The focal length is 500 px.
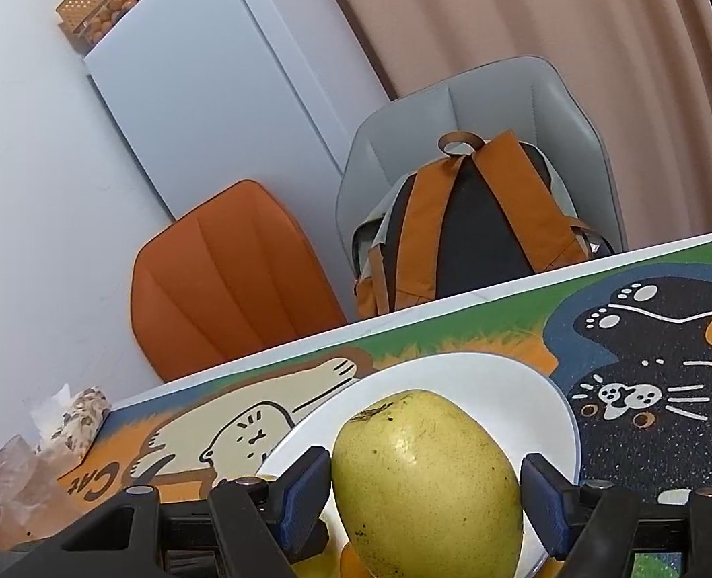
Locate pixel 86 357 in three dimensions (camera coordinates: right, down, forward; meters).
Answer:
(-0.600, 0.134, 0.987)

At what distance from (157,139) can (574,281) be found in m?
1.10

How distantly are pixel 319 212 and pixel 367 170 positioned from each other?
1.000 ft

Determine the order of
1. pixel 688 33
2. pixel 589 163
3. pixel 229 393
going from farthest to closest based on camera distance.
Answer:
1. pixel 688 33
2. pixel 589 163
3. pixel 229 393

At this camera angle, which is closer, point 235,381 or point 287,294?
point 235,381

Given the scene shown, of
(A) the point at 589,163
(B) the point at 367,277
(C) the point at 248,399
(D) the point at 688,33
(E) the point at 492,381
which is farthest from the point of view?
(D) the point at 688,33

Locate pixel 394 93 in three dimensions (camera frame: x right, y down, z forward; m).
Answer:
(0.100, -0.583, 1.408)

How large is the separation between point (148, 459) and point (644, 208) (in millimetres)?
1412

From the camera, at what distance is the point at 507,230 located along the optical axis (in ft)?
2.07

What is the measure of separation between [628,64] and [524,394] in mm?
1277

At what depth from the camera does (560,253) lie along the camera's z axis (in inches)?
23.21

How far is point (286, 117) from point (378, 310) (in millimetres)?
549

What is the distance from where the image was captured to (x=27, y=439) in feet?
2.64

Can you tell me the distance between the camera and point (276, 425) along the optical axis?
428mm

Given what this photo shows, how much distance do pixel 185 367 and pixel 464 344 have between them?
89.5 cm

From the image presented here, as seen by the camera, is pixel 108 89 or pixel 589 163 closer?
pixel 589 163

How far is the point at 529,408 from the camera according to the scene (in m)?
0.25

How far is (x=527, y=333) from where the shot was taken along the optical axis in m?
0.36

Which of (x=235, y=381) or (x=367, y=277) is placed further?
(x=367, y=277)

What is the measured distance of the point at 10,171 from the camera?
0.92 m

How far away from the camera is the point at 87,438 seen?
2.106ft

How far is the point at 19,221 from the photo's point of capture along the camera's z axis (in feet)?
3.01

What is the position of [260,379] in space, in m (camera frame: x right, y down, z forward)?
(-0.104, 0.095, 0.528)
